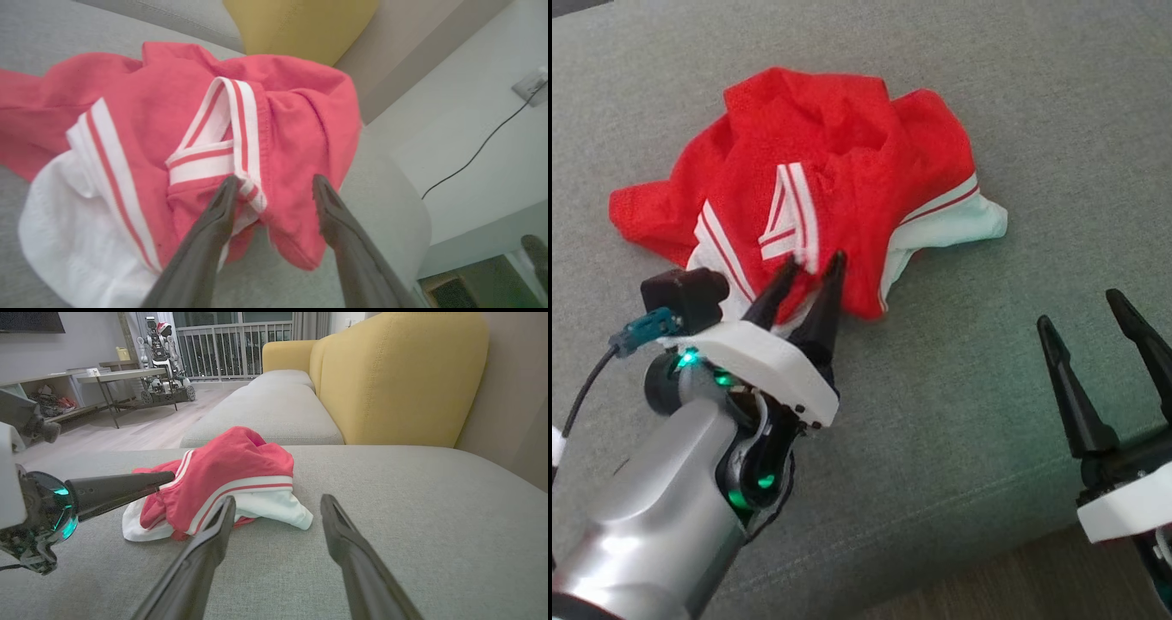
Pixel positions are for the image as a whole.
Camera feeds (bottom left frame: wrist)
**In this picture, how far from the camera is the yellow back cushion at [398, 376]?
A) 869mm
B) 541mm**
B)

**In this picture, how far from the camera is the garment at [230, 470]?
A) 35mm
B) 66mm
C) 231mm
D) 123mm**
C)

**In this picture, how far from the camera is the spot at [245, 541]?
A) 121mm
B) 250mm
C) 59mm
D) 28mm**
B)

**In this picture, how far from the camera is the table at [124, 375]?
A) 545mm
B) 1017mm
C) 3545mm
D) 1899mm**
D)

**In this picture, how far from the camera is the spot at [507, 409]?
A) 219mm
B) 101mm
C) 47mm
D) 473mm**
D)

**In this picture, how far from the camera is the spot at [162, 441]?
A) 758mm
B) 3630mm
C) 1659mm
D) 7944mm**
C)

